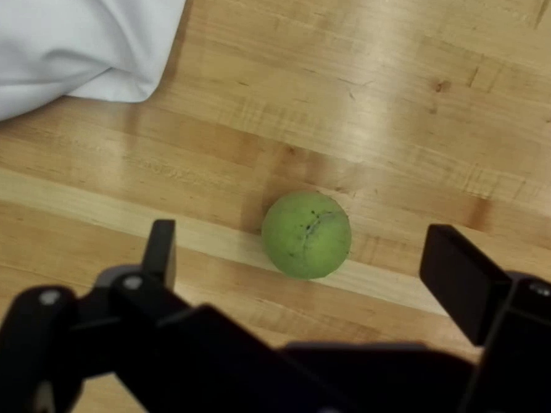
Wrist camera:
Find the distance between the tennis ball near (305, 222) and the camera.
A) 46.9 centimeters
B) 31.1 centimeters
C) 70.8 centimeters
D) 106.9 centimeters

B

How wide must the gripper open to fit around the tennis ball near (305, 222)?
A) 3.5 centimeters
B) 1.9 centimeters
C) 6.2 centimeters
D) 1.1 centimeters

C

